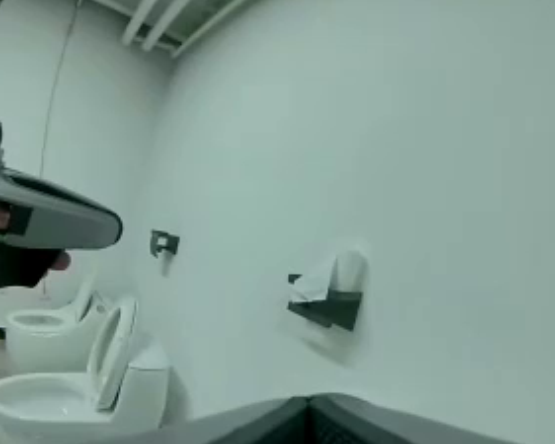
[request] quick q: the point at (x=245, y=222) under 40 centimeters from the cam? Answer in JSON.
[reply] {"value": false}
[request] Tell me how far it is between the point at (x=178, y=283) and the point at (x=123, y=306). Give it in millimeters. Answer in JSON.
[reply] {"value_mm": 345}
